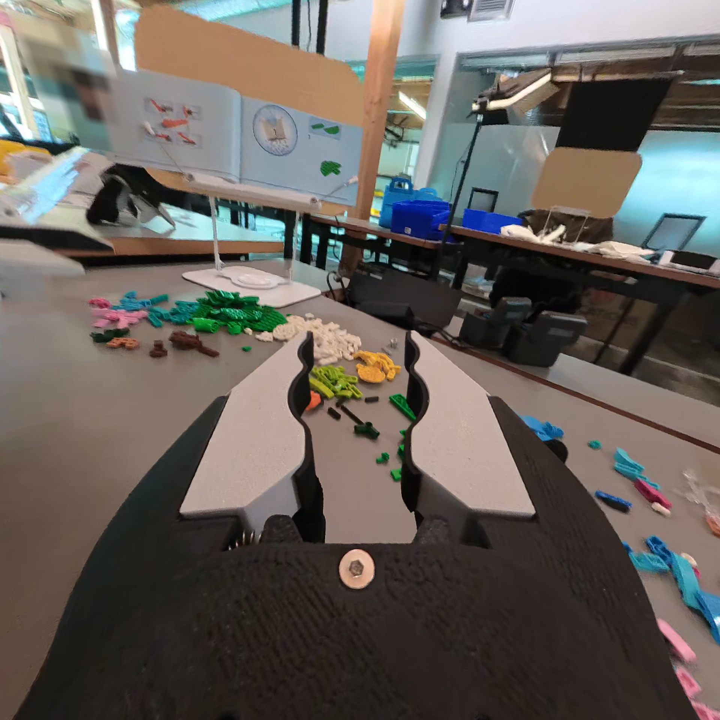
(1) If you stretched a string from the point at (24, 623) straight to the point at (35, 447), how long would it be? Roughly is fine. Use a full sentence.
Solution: The distance from the point at (24, 623) to the point at (35, 447) is 12 centimetres.
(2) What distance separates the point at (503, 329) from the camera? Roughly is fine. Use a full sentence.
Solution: In this image, the depth of the point at (503, 329) is roughly 50 centimetres.
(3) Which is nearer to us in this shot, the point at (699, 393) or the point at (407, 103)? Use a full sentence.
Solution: Of the point at (699, 393) and the point at (407, 103), nearest the camera position is the point at (699, 393).
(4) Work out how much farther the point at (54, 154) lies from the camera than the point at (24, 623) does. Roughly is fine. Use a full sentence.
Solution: The difference in camera distance, the point at (54, 154) minus the point at (24, 623), is 135 centimetres.
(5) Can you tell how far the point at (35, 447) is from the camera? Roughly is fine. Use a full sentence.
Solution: The distance from the camera to the point at (35, 447) is 20 centimetres.
